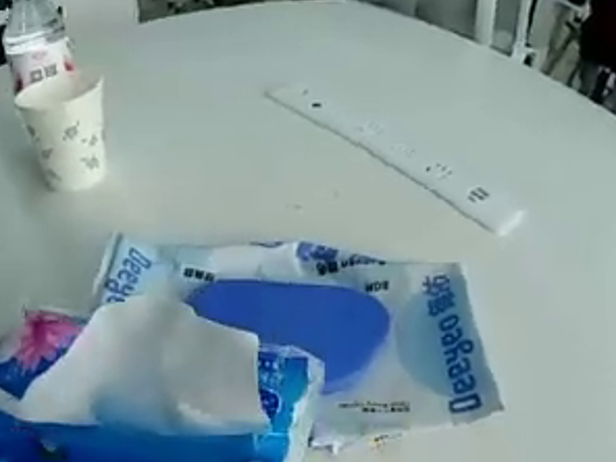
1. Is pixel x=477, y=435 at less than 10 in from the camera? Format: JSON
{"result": true}
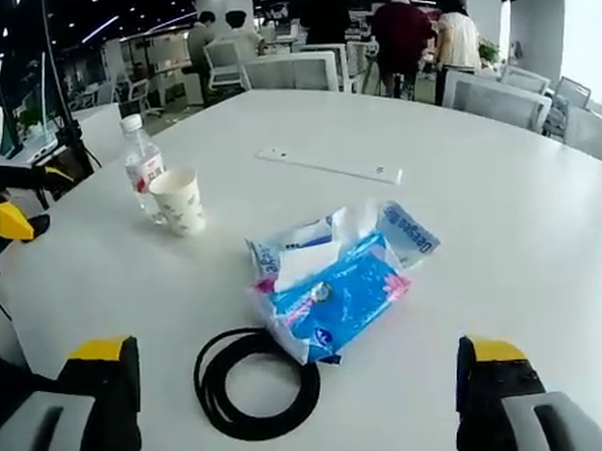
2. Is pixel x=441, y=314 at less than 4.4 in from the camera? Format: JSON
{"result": false}
